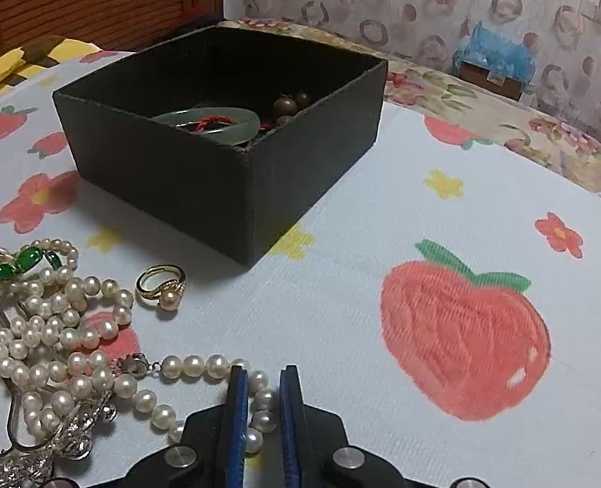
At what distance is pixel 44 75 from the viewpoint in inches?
13.74

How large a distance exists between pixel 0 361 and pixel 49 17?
3.245 feet

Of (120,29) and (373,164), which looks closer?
(373,164)

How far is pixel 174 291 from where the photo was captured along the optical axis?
0.147 metres

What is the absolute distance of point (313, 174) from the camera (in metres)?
0.175

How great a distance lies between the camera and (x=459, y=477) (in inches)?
4.17

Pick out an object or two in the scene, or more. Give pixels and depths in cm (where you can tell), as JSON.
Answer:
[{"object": "green pendant", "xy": [22, 262], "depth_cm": 13.6}, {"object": "jade bangle", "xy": [215, 121]}, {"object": "gold pearl ring", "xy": [162, 288]}, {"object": "strawberry tablecloth", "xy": [460, 211], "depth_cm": 20.1}, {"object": "open black box", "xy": [163, 185], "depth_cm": 15.8}, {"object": "silver hairpin", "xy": [22, 462], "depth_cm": 9.0}]

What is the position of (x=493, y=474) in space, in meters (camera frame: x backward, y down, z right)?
(-0.106, 0.075, 0.068)

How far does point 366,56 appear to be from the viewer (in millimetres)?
201

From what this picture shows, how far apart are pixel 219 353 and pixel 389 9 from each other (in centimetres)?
206.6

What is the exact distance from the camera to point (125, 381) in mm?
113

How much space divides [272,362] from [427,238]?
97 millimetres

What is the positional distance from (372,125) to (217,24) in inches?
48.50

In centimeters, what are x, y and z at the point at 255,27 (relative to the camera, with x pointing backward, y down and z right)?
(-124.0, -76.5, -14.0)

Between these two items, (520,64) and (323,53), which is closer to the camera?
(323,53)

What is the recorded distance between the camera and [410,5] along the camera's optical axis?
166.3 centimetres

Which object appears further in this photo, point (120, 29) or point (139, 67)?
point (120, 29)

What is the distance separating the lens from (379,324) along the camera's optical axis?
0.147m
